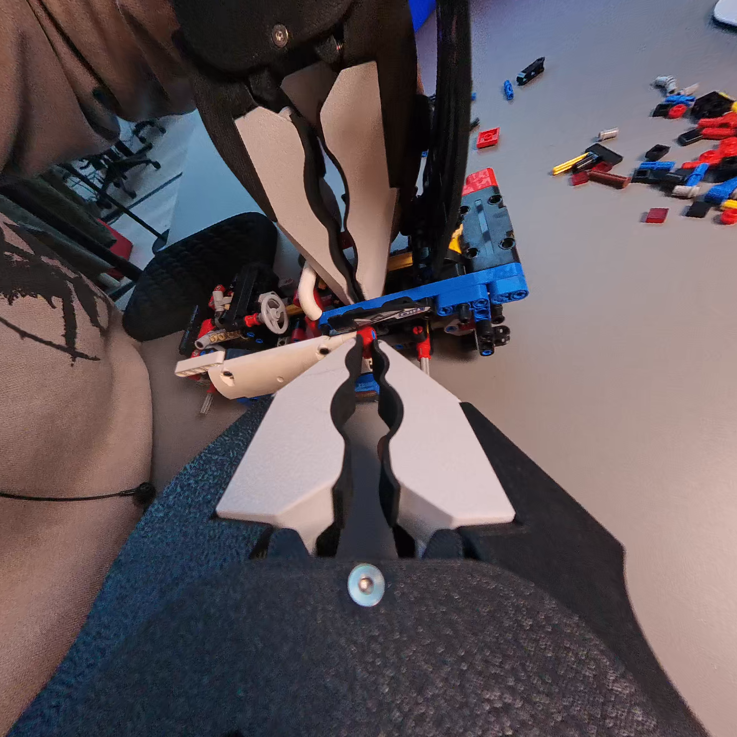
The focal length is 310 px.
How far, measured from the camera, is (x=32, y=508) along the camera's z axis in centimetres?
17.9

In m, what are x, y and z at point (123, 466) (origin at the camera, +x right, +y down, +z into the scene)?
(-0.181, 0.072, 0.229)

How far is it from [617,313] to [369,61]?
15.8cm

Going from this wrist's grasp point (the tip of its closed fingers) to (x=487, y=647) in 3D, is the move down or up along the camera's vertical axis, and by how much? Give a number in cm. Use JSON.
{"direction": "down", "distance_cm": 5.3}

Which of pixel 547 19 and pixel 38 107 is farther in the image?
pixel 547 19

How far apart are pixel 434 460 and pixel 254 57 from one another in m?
0.154

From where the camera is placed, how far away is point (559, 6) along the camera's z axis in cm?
30.5

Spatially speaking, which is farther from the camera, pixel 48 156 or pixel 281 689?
pixel 48 156

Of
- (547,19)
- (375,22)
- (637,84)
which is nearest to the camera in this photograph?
(375,22)

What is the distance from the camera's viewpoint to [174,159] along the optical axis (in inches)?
113.39

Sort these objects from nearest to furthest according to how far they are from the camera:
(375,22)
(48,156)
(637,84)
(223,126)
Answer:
(375,22)
(223,126)
(637,84)
(48,156)

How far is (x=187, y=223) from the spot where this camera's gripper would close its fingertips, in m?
0.401

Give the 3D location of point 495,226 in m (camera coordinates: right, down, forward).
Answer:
(0.060, -0.067, 0.147)

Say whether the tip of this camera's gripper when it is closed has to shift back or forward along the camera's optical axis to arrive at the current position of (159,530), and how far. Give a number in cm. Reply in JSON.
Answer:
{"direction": "back", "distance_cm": 9.2}

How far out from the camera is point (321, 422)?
8.6cm

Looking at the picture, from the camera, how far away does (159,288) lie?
1.052 ft

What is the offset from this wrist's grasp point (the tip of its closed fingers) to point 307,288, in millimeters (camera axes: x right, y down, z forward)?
(-32, -27, 9)

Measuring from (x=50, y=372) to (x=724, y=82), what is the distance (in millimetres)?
467

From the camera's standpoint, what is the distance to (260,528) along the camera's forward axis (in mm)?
61

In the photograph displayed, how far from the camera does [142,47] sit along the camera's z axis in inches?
7.72

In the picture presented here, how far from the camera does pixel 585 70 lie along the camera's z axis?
0.248 metres

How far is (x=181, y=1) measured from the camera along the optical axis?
0.109 m

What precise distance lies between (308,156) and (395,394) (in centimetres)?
11.2

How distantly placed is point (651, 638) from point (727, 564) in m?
0.037

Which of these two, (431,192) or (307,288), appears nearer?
(431,192)

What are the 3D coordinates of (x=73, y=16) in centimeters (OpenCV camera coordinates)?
(-19.3, -23.0, 20.2)

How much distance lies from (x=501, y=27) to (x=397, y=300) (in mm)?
397
